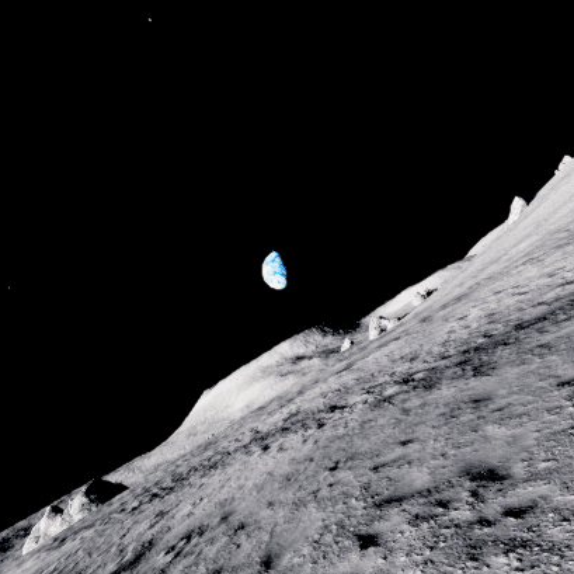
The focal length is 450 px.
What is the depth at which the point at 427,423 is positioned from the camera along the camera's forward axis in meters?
10.6

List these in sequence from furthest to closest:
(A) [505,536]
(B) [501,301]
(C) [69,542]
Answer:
(C) [69,542], (B) [501,301], (A) [505,536]

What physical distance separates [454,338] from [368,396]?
230 inches

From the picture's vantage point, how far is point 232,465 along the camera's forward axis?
2503 centimetres

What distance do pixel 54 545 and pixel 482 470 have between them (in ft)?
179

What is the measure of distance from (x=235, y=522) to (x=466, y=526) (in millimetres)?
8274

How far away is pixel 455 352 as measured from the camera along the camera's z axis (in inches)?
736

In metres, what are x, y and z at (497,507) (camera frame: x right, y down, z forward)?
(2.58, 2.72, 5.15)

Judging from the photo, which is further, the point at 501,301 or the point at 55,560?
the point at 55,560

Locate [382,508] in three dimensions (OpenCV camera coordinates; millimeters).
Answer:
(1590, 3726, 7039)

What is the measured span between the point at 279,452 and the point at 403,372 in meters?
7.35

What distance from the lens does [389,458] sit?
31.3ft

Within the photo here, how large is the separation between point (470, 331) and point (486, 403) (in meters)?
13.4

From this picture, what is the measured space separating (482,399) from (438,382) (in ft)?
15.8

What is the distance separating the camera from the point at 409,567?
194 inches

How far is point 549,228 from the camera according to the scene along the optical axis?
4636 cm

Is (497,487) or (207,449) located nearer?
(497,487)

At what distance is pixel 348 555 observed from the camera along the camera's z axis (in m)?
6.09

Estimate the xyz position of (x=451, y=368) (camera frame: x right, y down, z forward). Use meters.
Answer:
(5.96, 3.07, 15.89)

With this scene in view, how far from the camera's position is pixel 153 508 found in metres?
26.1

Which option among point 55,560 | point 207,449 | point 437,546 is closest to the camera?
point 437,546

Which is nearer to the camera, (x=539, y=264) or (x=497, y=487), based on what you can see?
(x=497, y=487)

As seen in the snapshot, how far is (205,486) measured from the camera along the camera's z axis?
2260 cm
